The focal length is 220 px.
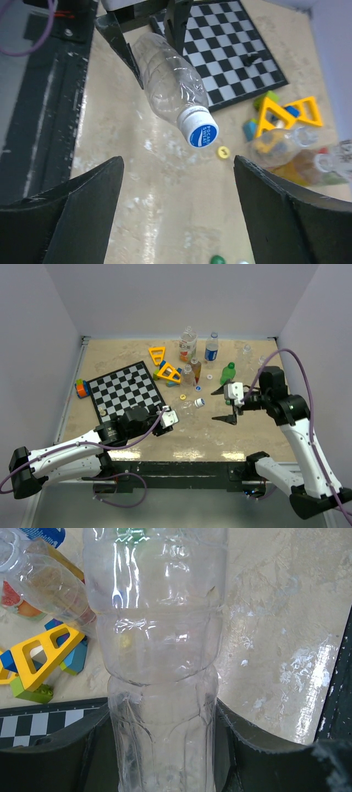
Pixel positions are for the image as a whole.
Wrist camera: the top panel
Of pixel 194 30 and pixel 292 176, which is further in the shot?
pixel 194 30

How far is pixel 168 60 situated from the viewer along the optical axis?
0.742ft

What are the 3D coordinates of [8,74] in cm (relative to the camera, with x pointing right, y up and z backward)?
(-32.6, 11.6, -40.6)

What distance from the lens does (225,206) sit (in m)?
0.464

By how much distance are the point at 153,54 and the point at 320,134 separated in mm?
577

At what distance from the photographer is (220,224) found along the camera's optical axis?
1.473 feet

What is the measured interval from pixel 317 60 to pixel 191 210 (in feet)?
2.165

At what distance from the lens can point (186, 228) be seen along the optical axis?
1.398ft

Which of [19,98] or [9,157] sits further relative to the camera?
[19,98]

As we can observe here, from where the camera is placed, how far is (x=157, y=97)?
218mm

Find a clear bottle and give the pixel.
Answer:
(167, 77)

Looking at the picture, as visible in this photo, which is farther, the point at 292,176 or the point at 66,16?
the point at 66,16

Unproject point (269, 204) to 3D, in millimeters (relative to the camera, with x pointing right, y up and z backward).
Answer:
(38, -30, -91)

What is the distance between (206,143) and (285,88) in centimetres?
54.1

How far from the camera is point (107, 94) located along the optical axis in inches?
18.15

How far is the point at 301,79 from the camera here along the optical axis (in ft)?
2.174

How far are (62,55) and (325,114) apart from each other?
723 millimetres

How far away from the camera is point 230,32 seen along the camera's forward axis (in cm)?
60.1
